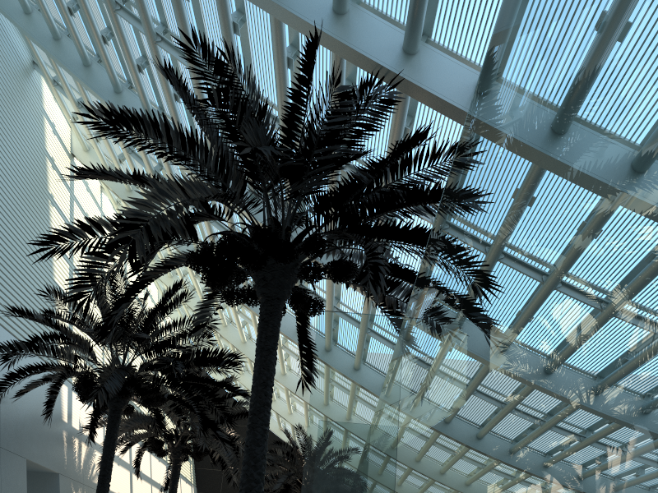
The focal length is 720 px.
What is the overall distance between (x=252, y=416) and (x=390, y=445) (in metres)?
3.66

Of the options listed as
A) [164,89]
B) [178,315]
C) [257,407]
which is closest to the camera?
[257,407]

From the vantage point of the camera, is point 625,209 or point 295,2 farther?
point 295,2

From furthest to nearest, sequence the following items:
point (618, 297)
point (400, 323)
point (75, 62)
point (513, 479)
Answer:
point (75, 62) > point (400, 323) > point (513, 479) > point (618, 297)

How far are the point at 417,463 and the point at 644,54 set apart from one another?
2191 millimetres

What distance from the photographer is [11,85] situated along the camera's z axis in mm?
18088

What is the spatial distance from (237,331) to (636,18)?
84.8ft

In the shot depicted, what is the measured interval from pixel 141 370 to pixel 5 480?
3.42 meters

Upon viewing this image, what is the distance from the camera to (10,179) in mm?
16685

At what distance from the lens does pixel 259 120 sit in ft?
23.3

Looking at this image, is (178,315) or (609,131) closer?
(609,131)

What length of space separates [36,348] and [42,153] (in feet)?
27.8

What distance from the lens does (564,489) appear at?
1.04 metres

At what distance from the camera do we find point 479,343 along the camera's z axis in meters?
1.84

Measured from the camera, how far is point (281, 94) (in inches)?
433

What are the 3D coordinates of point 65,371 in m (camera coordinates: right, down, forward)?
(-4.41, 2.09, 11.86)

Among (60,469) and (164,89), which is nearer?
(164,89)

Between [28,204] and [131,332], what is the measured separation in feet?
19.7

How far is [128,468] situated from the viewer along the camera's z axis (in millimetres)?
22600

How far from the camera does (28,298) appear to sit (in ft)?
53.9

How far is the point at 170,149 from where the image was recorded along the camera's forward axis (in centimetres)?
727

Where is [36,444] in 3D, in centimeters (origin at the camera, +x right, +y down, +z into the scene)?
(-634, 426, 1510)

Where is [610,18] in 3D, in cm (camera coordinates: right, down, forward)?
(42, -33, 114)
